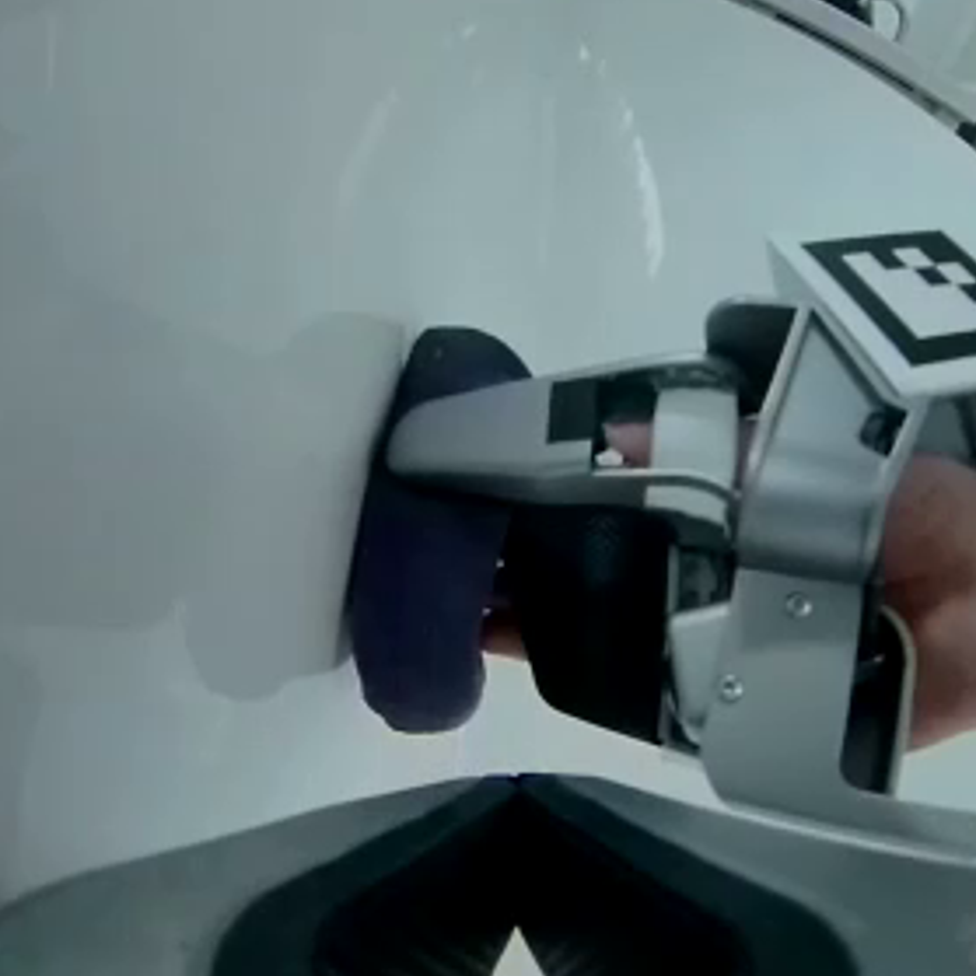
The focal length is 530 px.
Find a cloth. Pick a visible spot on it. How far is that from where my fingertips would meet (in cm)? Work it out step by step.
Where the fingertips would meet: at (557, 768), depth ≈ 11.0 cm
Cloth: at (418, 620), depth ≈ 16.1 cm
Ahead = object depth - fingertip depth = 16.1 - 11.0 = 5.1 cm
Right of the fingertips ≈ -4.0 cm
Down from the fingertips ≈ -2.4 cm
Distance = sqrt(ahead^2 + right^2 + down^2) = sqrt(5.1^2 + (-4.0)^2 + (-2.4)^2) = 6.9 cm
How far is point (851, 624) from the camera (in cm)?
9.6
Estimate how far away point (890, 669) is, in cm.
10.1
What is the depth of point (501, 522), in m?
0.164
